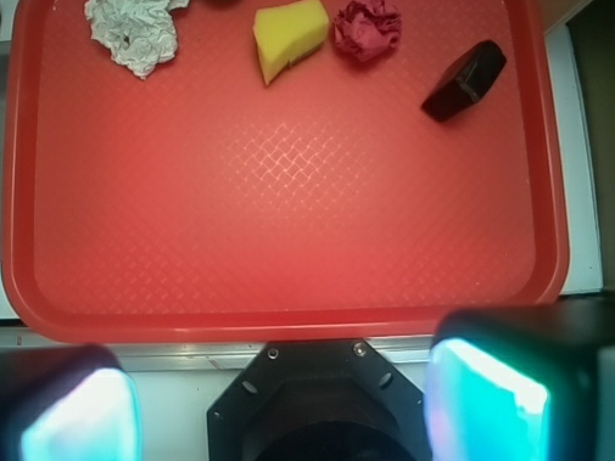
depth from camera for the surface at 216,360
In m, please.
0.285
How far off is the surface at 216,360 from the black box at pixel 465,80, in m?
0.255
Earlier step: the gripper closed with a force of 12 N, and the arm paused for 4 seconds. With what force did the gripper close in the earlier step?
The gripper closed with a force of 12 N.
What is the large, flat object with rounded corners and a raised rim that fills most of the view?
It is a serving tray with a textured surface.
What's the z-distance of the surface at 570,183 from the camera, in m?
0.321
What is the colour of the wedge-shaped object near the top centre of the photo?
The wedge-shaped object is yellow.
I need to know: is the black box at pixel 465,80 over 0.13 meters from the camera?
yep
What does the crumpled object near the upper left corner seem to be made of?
Thin paper or tissue.
